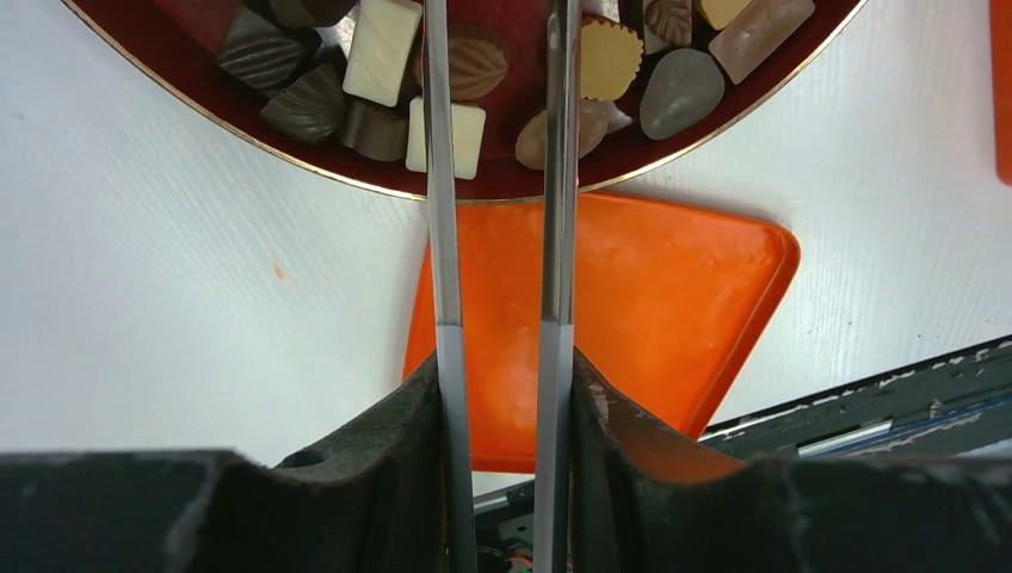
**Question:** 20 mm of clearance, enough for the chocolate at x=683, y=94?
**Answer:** nope

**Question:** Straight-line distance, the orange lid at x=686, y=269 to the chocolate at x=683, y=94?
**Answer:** ~95 mm

